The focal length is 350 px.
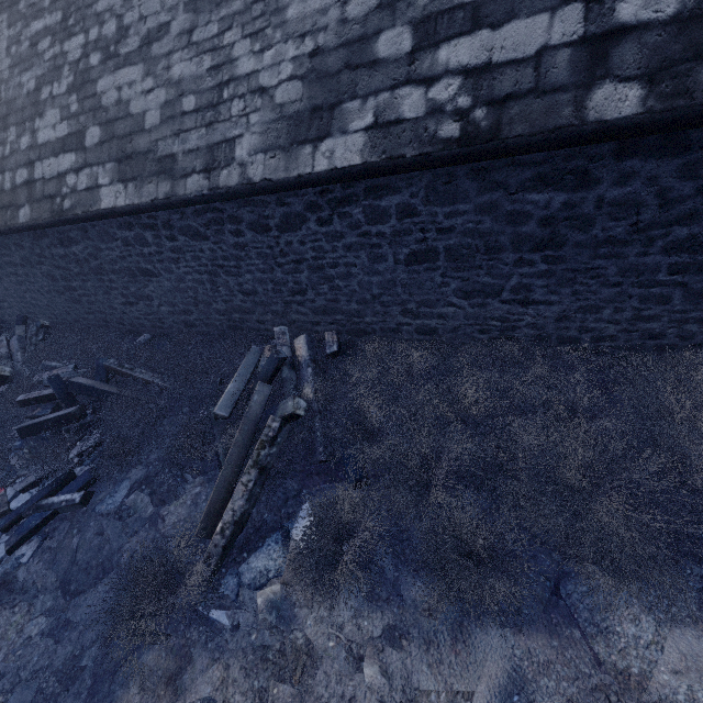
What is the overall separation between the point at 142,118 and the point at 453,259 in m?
4.43

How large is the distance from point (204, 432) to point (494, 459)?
392 centimetres

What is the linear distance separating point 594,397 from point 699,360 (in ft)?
3.32

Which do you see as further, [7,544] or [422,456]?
[7,544]

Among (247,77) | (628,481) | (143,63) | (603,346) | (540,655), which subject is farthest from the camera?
(143,63)

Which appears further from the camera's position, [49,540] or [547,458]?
[49,540]

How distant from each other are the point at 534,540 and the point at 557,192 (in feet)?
10.3

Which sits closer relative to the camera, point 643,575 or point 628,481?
point 643,575

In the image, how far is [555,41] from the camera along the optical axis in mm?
2719

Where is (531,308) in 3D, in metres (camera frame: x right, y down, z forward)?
(2.12, -0.51, 4.15)

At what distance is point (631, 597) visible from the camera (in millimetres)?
2879

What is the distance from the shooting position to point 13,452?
6.15m

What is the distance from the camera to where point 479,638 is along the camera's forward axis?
2.95 m

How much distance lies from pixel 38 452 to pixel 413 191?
6.82m

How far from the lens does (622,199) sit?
3.07m

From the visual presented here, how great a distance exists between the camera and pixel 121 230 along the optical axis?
5.41 m

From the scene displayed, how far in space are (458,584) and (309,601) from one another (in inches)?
57.6

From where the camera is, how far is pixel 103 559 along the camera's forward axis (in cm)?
433

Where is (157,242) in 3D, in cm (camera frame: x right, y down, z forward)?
(-295, -166, 535)

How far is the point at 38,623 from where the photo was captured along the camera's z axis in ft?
13.2

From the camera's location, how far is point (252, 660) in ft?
10.6

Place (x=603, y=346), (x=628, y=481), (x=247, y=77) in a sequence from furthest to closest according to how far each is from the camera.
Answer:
(x=603, y=346) → (x=247, y=77) → (x=628, y=481)

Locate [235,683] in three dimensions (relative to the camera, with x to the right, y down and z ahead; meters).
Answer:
(-1.03, 2.97, 3.14)
